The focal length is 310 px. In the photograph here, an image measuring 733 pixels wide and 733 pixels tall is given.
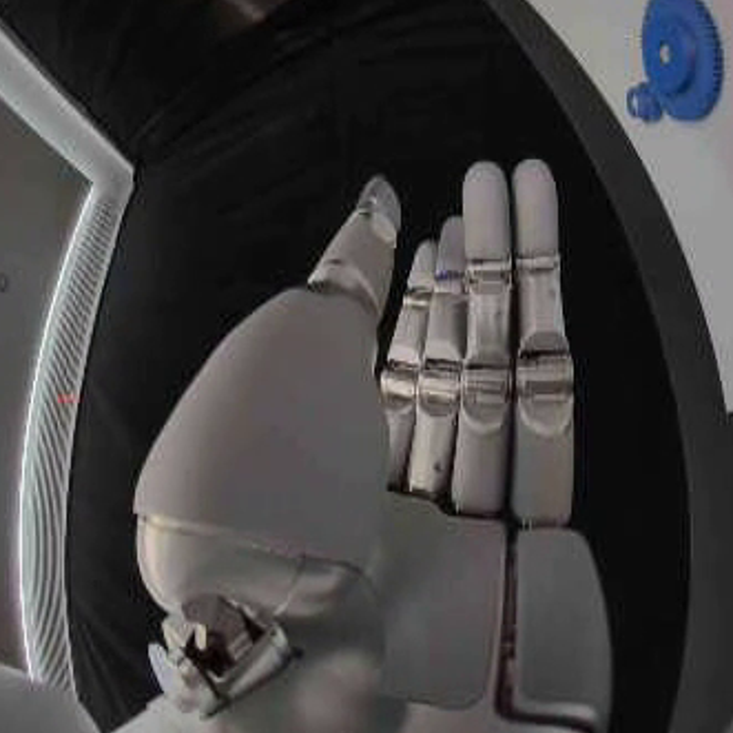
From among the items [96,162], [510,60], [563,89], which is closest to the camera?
[563,89]

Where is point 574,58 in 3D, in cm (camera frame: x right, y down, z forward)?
(20.0, -21.7, 18.2)

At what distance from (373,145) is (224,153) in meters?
0.624

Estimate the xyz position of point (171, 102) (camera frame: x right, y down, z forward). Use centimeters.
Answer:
(-94.4, -99.9, 104.2)

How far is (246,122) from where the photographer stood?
942 mm

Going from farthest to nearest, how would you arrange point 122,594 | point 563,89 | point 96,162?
point 96,162 → point 122,594 → point 563,89

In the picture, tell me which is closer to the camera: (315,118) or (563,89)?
(563,89)

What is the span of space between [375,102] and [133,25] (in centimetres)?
110.2

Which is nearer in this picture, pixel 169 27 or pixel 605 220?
pixel 605 220

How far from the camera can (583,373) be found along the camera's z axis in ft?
1.540

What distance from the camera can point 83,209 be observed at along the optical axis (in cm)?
101.5

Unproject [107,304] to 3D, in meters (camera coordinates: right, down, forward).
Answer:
(-1.202, -0.193, 1.082)

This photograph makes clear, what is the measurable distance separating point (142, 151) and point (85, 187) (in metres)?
0.375

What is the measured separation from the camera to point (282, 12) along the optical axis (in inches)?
31.56

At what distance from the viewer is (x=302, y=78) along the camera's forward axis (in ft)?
2.890

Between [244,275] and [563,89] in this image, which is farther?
[244,275]

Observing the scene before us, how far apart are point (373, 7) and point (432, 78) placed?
1.455 feet

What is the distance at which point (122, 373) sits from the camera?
937mm

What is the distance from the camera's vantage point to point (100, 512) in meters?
0.864

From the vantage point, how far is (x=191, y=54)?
870mm

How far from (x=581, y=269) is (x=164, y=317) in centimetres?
117.9

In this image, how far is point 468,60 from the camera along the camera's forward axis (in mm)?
665

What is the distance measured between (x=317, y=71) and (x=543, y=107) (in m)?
0.761
